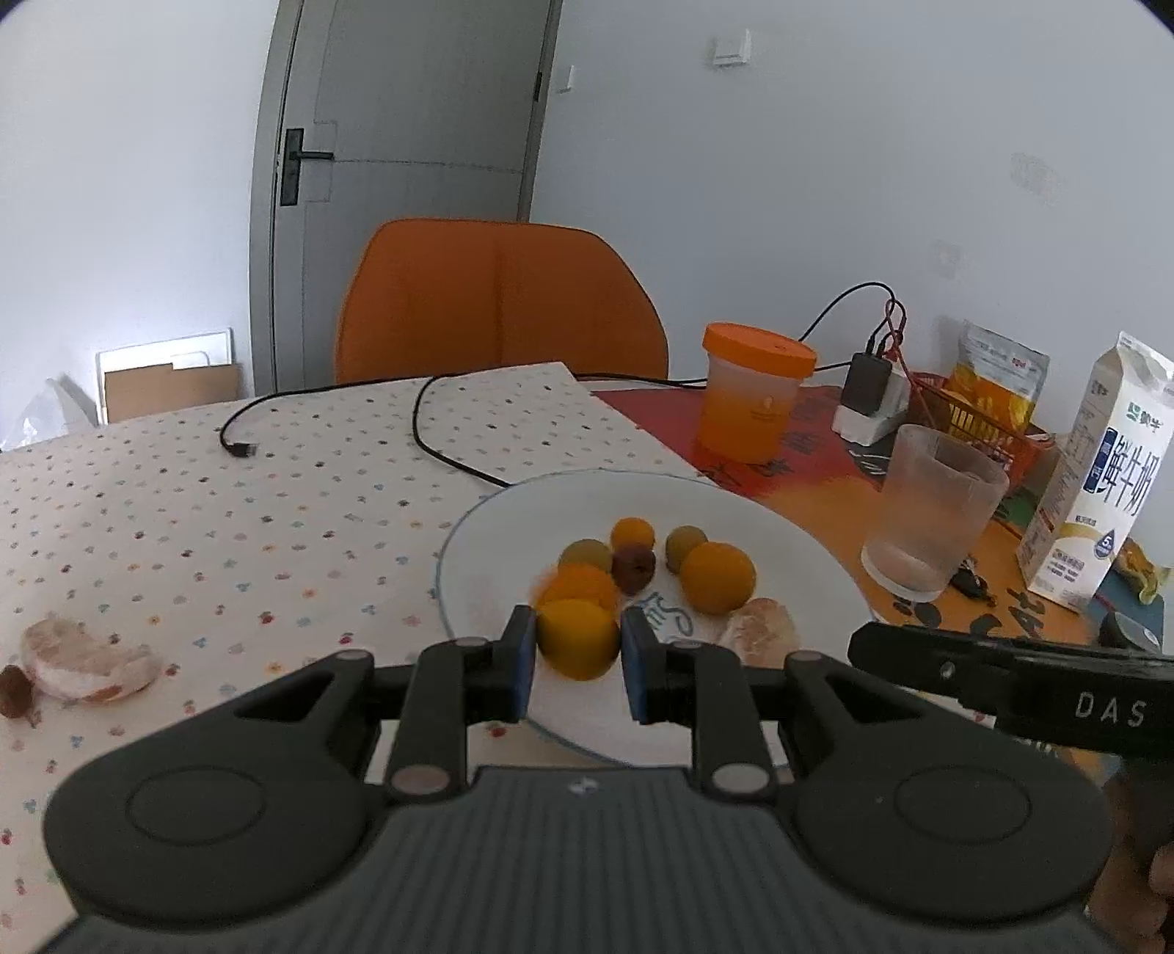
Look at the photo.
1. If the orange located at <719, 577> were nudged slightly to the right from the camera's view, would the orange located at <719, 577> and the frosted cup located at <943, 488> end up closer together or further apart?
closer together
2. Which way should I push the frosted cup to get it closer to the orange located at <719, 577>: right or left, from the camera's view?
left
